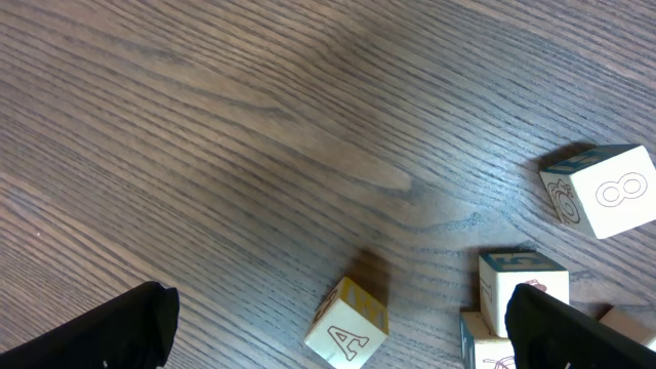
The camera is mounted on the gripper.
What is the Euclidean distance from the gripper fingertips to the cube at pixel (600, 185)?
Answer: approx. 4.9 in
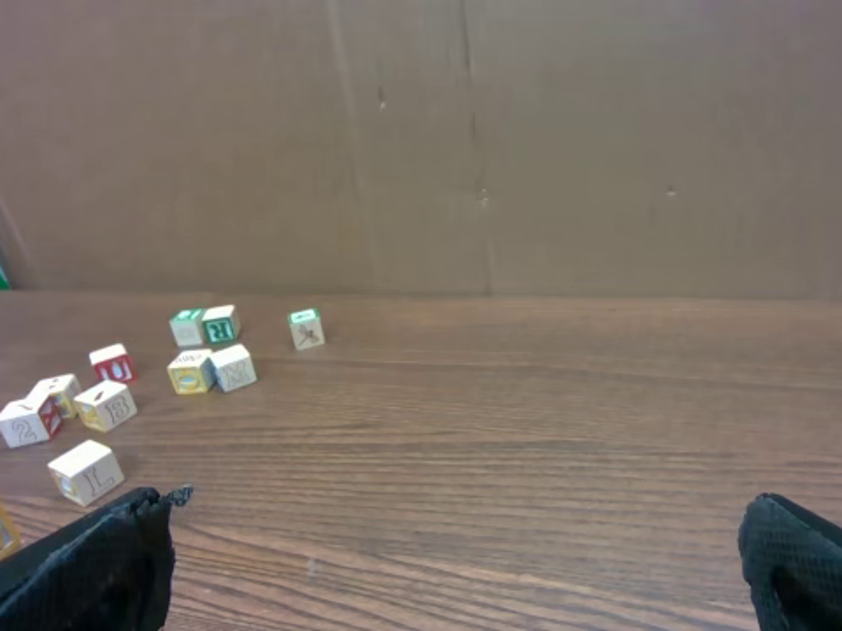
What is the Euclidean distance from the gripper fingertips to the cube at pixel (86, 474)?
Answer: approx. 15.9 in
